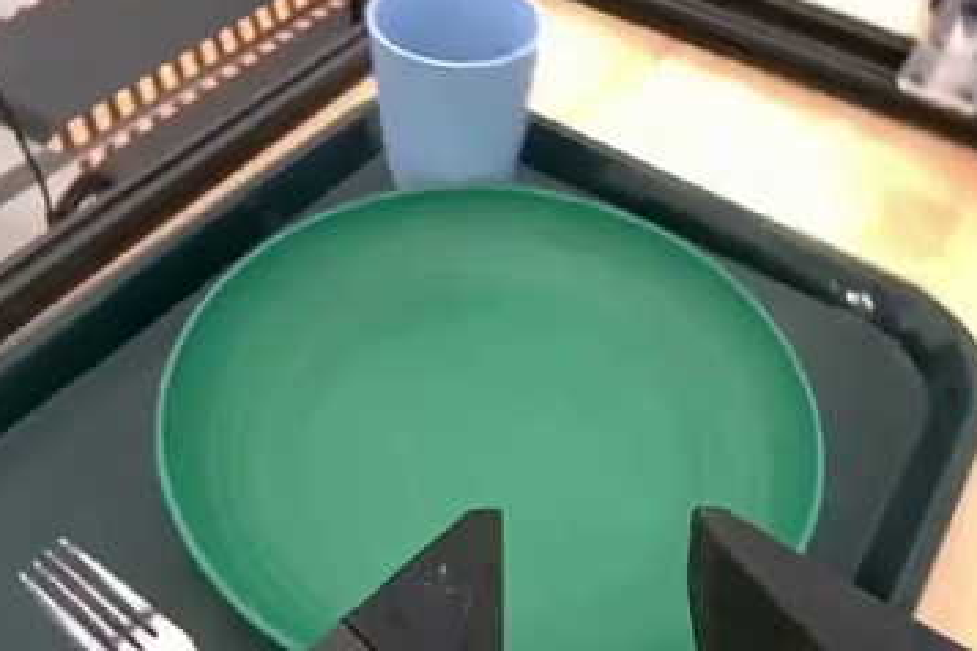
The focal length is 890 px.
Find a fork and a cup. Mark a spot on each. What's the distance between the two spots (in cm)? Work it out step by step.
Fork: at (138, 646), depth ≈ 30.9 cm
Cup: at (452, 25), depth ≈ 42.0 cm
Offset across the image ≈ 28.4 cm
Depth offset = 42.0 - 30.9 = 11.1 cm
Total distance = √(offset across the image² + depth offset²) = √(28.4² + 11.1²) = 30.5 cm
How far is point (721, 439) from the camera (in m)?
0.38
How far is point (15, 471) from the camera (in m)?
0.35
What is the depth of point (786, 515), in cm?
33.8
